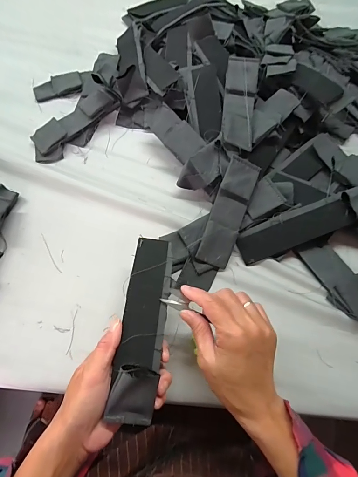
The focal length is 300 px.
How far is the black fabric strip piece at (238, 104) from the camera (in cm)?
44.2
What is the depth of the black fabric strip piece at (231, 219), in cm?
40.6
